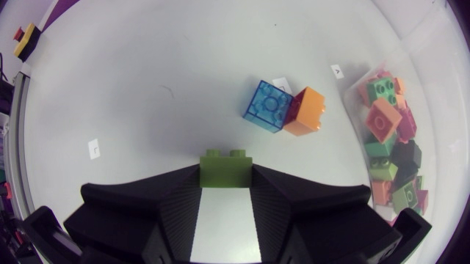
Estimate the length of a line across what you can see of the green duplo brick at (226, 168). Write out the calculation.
Physical span ~ 2.0 cm
Edge pixels: (226, 155), (226, 188)
Apparent span = 188 - 155 = 33 px
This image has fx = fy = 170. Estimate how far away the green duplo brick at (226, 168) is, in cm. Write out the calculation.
Depth = focal length * physical span / apparent span = 170 * 2.0 / 33 = 10.3 cm
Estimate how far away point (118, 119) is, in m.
0.136
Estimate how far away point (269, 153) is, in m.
0.139
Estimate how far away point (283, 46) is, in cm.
16.3
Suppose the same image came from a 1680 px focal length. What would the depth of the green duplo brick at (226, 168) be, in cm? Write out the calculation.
Depth = focal length * physical span / apparent span = 1680 * 2.0 / 33 = 101.8 cm
